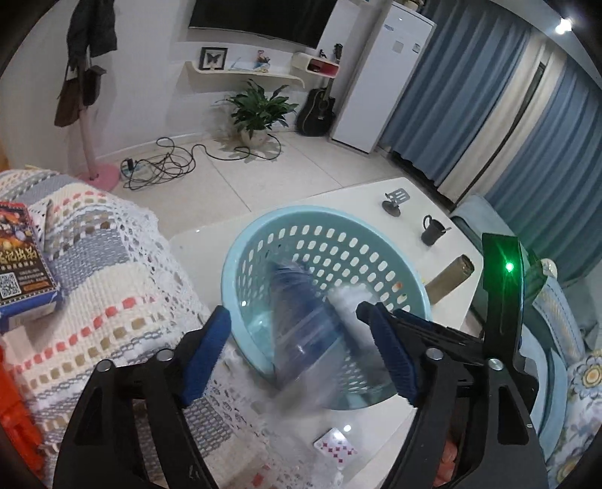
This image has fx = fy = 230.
How far from the camera would you say the spot at (386, 104) is (feet)? Roughly is fine.
6

Estimate how far the spot at (254, 167) lies from the crocheted cloth at pixel (105, 286) in the physical scene. Give it in feet. Roughly is fine.
5

